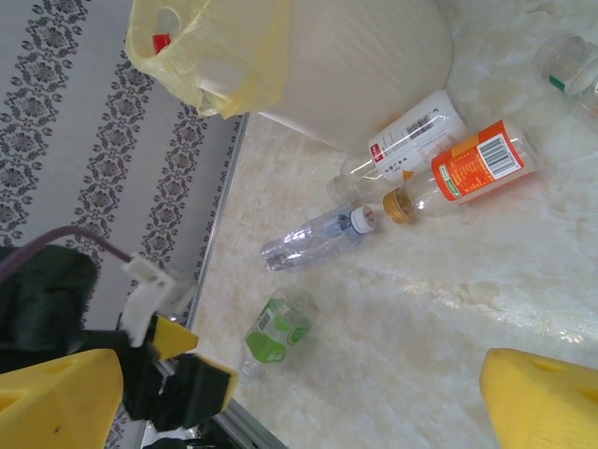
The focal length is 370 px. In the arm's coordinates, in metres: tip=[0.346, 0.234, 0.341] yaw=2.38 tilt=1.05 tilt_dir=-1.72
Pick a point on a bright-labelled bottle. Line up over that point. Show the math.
Bright-labelled bottle: at (495, 156)
Where the gripper would land: (567, 358)
Gap right in the image ≈ -0.009 m
Gap up in the image ≈ 0.176 m
Image right, in the arm's axes = (cos(yaw), sin(yaw)) = (cos(2.38), sin(2.38)) = (-0.724, 0.690)
Image up, in the arm's axes = (-sin(yaw), cos(yaw)) = (-0.690, -0.724)
Move = gap right · image right + gap up · image up = -0.009 · (-0.724, 0.690) + 0.176 · (-0.690, -0.724) = (-0.115, -0.134) m
Target = tip + move = (0.346, 0.234) + (-0.115, -0.134) = (0.231, 0.100) m
Length of the move = √((-0.115)² + (-0.134)²) = 0.177 m
Lined up to begin with (within 0.02 m)? 0.177 ≥ 0.02, so no
